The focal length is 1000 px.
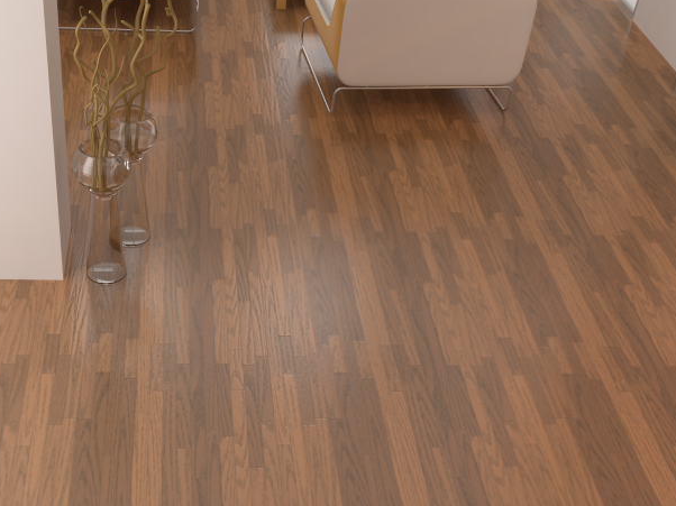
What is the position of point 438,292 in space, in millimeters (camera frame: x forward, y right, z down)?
(3810, 379, 150)

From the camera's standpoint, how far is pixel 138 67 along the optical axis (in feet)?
11.2

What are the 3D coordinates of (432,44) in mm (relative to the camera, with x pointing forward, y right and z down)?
(4691, 435, -965)

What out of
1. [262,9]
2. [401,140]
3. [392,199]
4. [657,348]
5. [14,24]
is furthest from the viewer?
[262,9]

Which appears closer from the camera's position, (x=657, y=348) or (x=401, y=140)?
(x=657, y=348)

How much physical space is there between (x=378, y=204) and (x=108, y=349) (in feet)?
4.67

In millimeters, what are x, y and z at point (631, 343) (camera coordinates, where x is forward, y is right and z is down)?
(3694, 1065, 333)

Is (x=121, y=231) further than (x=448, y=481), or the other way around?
(x=121, y=231)

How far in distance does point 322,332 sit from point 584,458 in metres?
0.98

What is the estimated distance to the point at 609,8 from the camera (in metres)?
6.32

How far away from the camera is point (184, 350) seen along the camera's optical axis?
3.38 meters

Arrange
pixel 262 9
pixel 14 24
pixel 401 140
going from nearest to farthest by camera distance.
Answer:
pixel 14 24 → pixel 401 140 → pixel 262 9

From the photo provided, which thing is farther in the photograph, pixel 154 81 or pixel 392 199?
pixel 154 81

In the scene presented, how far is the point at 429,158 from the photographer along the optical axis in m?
4.61

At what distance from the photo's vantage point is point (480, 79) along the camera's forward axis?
486cm

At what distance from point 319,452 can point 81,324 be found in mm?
980

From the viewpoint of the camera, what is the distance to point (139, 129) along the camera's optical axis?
3515 millimetres

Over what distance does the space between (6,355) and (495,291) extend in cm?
182

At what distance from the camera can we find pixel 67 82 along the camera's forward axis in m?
4.82

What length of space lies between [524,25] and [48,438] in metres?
2.96

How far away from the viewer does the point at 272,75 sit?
5.11 meters

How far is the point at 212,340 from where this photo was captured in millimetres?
3439

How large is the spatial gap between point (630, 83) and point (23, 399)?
3751 mm
